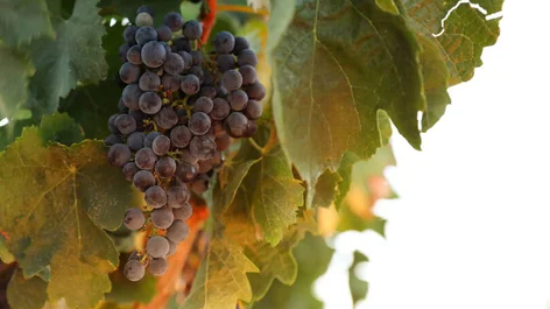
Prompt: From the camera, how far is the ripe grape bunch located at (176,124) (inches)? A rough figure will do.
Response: approximately 27 inches

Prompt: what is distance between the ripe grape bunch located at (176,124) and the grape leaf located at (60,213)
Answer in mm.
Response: approximately 96 millimeters

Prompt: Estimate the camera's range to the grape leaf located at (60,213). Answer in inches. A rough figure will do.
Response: approximately 28 inches

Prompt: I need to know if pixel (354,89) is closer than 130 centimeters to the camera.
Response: yes

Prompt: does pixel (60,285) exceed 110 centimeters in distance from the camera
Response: no

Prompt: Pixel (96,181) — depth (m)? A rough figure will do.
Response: approximately 0.70 meters

